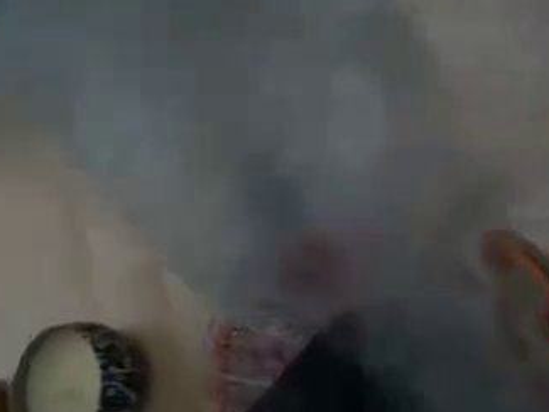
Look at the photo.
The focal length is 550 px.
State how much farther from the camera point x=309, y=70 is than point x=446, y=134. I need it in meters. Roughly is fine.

0.04 m.

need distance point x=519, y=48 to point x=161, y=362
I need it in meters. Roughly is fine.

0.23 m.

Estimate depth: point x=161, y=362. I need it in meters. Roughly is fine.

0.28 m.

